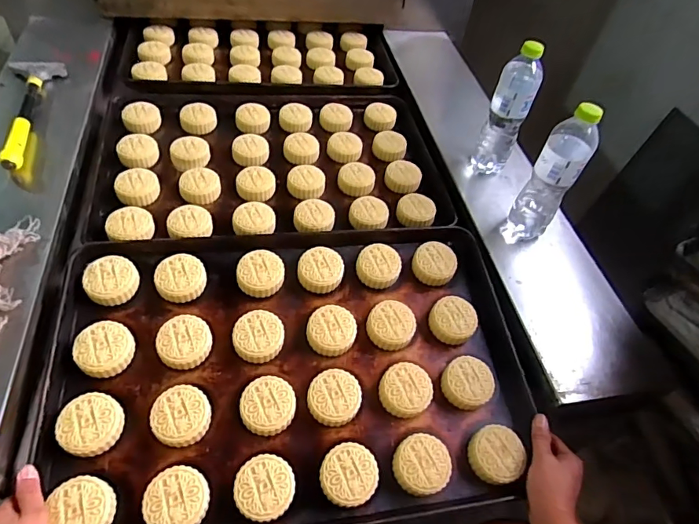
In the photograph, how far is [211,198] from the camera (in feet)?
2.579

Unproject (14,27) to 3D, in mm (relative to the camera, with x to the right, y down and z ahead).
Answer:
(-743, -522, 1032)

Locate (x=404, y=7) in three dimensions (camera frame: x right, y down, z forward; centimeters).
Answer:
(13.5, -62.2, 113.6)

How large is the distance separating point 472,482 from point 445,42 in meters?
0.991

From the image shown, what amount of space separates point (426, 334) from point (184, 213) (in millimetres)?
412

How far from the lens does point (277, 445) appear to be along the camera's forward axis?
0.565 metres

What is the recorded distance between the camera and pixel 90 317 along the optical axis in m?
0.614

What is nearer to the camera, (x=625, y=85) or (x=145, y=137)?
(x=145, y=137)

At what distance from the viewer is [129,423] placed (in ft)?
1.835

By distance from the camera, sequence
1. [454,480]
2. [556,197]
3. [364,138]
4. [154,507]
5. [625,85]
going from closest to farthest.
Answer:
[154,507] < [454,480] < [556,197] < [364,138] < [625,85]

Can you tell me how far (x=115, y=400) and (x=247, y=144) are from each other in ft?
1.623

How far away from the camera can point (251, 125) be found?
909mm

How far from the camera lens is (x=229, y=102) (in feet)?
3.124

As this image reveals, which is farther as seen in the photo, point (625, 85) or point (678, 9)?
point (625, 85)

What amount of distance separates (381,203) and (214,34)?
2.185ft

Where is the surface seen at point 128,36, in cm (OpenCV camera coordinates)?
(-49.2, -50.2, 103.5)

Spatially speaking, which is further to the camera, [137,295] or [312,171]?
[312,171]

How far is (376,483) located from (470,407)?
0.157 meters

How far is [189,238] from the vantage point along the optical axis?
2.242ft

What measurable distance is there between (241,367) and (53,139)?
1.754ft

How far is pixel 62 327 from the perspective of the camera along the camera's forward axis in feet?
1.924

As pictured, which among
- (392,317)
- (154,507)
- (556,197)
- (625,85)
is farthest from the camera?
(625,85)

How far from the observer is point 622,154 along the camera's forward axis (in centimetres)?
134.0
